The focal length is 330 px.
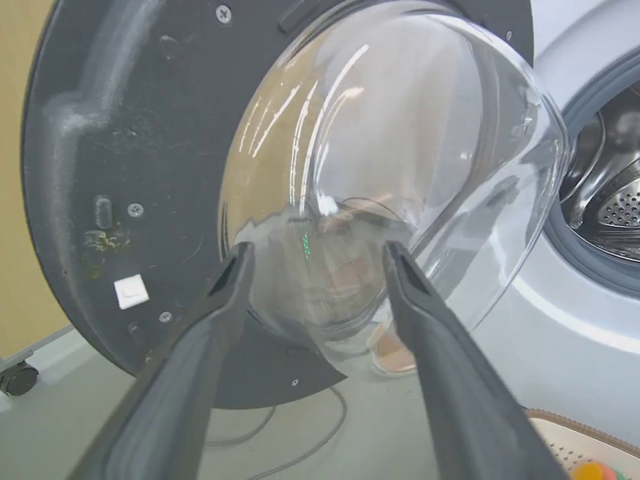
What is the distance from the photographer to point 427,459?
55.2 centimetres

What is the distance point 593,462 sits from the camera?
439mm

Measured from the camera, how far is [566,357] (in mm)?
510

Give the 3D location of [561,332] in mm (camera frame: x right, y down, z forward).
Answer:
(377, 145, 496)

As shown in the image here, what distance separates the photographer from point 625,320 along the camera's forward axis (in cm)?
45.3

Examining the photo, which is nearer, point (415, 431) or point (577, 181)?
point (415, 431)

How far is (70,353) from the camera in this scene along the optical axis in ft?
2.673

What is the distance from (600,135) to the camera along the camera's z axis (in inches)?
25.77

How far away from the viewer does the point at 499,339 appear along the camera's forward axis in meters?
0.562

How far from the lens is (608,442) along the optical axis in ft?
1.397

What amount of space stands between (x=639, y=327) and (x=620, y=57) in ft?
1.217

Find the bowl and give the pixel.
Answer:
(381, 133)

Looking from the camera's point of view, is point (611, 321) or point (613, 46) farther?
point (611, 321)

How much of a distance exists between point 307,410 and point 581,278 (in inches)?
20.66

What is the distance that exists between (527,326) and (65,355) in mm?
1024

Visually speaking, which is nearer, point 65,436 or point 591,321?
point 591,321

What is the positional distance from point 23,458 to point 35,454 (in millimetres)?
21

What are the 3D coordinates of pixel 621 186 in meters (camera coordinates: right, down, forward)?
(0.656, -0.117, 0.672)
